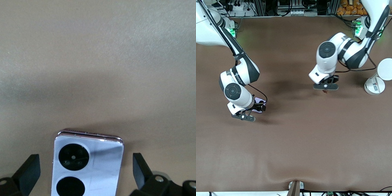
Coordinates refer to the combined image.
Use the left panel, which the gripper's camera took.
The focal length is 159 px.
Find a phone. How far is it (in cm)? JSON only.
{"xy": [87, 161], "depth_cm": 16.6}
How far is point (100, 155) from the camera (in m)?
0.166
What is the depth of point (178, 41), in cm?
15.8
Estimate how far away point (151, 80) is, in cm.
16.6
